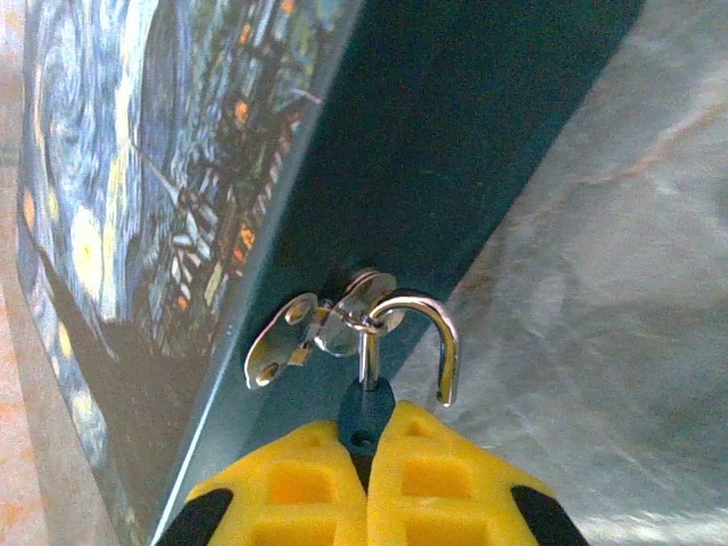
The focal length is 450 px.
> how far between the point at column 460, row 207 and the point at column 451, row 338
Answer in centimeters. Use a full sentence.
The 3D distance between the point at column 460, row 207 and the point at column 451, row 338 comes to 2.8 cm.
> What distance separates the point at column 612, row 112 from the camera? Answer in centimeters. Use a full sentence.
Looking through the camera, the point at column 612, row 112 is about 9.7 cm away.
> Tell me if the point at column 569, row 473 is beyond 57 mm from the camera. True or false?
True.
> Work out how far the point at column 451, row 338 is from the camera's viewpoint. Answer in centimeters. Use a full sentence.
The estimated depth of the point at column 451, row 338 from the camera is 9.0 cm.
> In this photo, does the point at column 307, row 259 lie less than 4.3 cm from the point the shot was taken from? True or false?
False.
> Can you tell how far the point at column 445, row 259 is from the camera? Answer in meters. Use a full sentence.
The camera sees the point at column 445, row 259 at a depth of 0.107 m.
